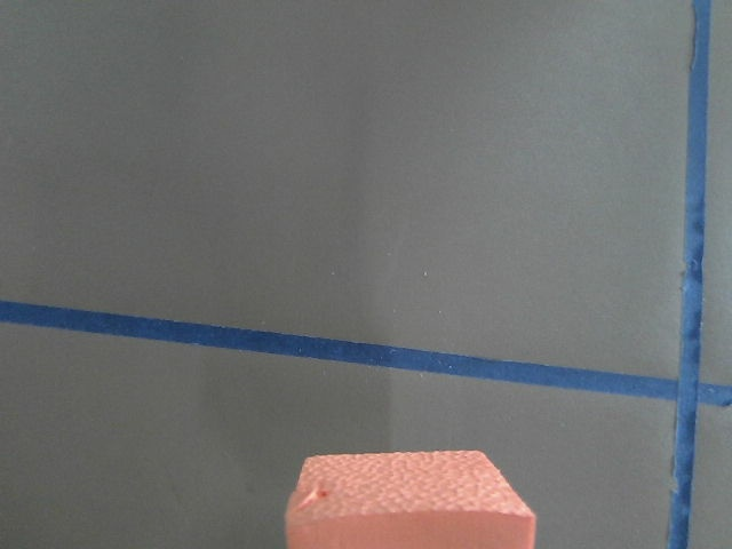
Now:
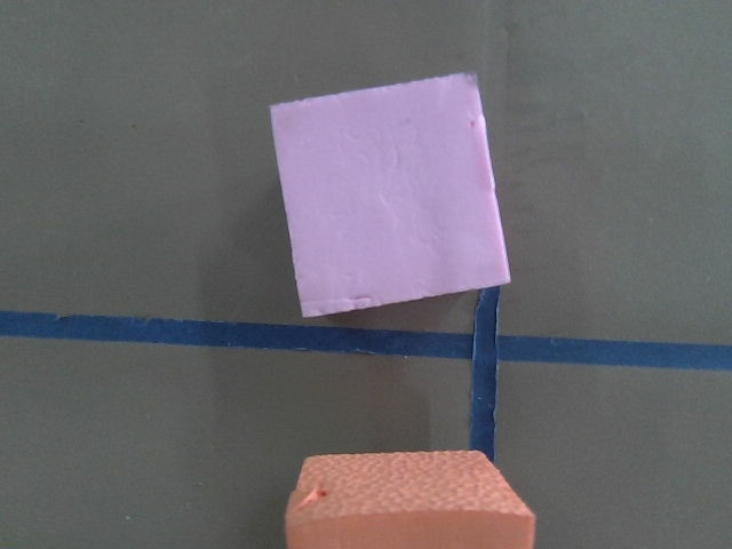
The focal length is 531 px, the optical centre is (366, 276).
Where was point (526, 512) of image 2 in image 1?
moved
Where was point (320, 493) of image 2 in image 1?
moved
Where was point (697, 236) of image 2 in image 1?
[30, 211]
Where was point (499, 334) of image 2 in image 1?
out of view
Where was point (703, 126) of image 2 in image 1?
[52, 120]
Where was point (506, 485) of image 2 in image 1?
moved
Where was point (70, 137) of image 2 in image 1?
out of view
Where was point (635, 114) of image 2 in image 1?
out of view
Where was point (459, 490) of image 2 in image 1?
moved
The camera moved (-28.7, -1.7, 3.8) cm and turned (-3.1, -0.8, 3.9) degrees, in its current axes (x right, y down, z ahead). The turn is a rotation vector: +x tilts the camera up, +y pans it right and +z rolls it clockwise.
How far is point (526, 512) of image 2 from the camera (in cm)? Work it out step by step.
In image 1: it moved, so can't triangulate
Depth by eye ≈ 12.6 cm
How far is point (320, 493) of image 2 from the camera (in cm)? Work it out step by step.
In image 1: it moved, so can't triangulate
Depth by eye ≈ 13.9 cm
